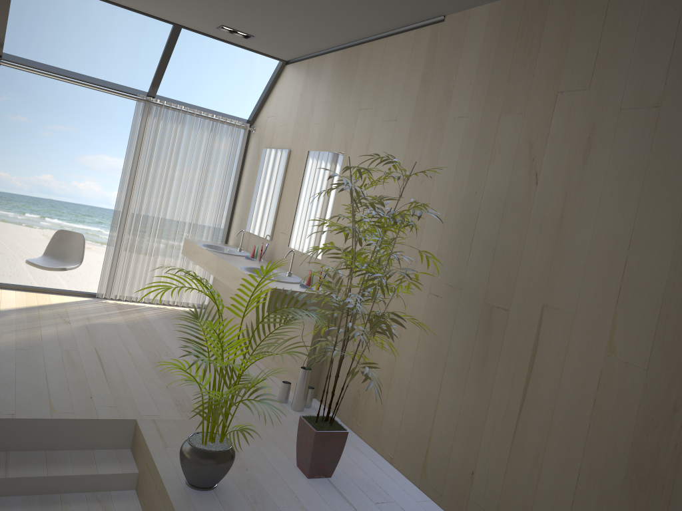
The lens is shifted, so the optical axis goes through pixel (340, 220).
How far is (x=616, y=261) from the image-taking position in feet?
8.01

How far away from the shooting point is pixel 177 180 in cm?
615

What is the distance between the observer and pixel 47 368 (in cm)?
380

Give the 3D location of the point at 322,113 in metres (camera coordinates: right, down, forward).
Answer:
(-0.16, -0.92, 5.08)

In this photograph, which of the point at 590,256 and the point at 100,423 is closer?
the point at 590,256

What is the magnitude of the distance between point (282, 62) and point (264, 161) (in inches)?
40.2

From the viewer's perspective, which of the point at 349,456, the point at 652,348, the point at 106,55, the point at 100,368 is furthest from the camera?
the point at 106,55

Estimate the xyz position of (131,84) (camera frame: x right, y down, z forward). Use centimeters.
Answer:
(-546, -355, 1538)

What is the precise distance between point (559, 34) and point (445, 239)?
123 cm

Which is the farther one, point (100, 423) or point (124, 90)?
point (124, 90)

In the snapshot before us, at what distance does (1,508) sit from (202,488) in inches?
36.5

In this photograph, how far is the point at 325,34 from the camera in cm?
474

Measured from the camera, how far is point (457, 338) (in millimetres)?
3170

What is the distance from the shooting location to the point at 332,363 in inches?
124

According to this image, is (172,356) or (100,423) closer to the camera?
(100,423)

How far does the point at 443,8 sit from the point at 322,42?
61.7 inches

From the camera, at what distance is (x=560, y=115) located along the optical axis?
283 centimetres

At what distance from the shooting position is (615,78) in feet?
8.52

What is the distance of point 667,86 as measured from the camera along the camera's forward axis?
238cm

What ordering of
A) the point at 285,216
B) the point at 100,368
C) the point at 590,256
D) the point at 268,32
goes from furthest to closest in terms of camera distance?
the point at 285,216, the point at 268,32, the point at 100,368, the point at 590,256

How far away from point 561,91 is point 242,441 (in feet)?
8.30

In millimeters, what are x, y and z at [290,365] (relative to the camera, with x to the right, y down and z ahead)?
(-382, 1105, 4475)

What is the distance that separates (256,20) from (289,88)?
111cm
